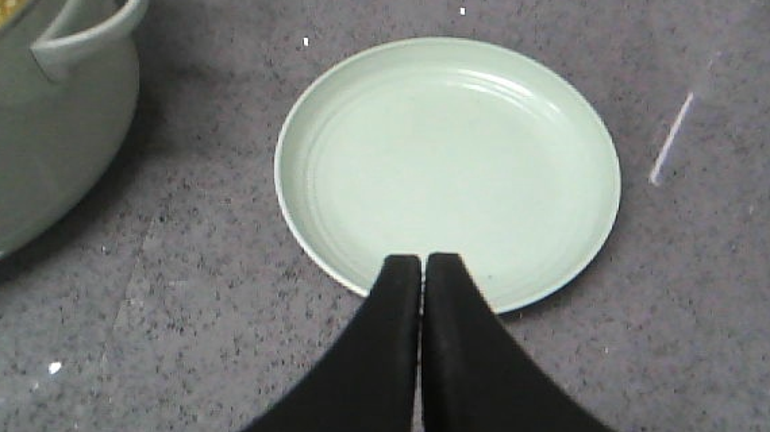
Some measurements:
Is the gripper more to the left than the green plate located at (453, 143) is? Write 1 for yes and 0 for no.
1
Is the gripper going to be short of the green plate located at (453, 143) even after moving 50 centimeters in the direction it points? Write 1 for yes and 0 for no.
0
